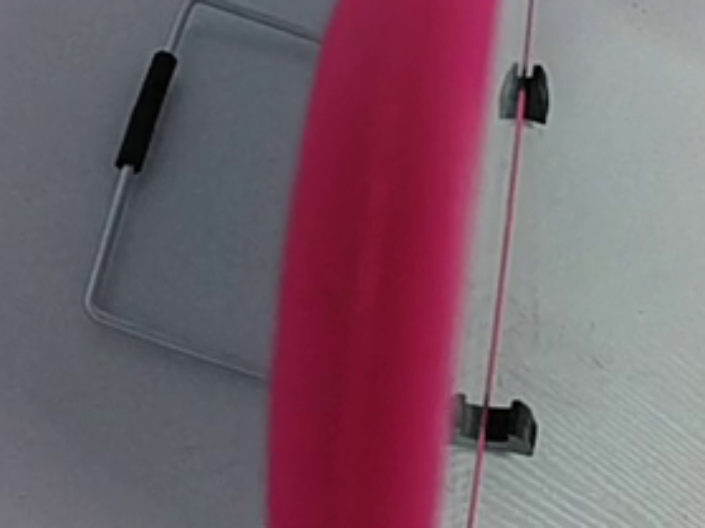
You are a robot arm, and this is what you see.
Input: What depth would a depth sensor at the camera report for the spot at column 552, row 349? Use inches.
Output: 13.7
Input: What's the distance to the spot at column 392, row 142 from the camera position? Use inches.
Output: 2.5
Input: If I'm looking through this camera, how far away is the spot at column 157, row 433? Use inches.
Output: 11.5
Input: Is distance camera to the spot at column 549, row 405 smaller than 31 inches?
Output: Yep
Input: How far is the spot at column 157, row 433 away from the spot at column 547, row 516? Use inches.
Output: 5.9
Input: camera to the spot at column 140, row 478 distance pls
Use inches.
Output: 11.2
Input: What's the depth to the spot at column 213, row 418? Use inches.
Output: 11.8
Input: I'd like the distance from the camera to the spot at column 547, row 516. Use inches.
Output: 12.5
